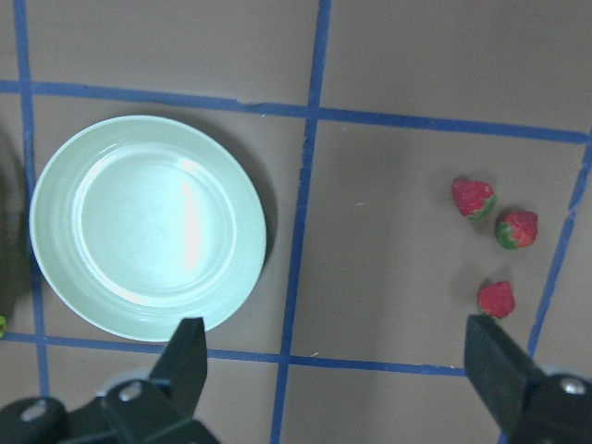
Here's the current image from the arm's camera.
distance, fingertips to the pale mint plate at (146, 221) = 0.266 meters
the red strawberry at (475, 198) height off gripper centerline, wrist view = up 0.016 meters
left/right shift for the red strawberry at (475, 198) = right 0.123 meters
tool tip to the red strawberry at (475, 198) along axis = 0.201 meters
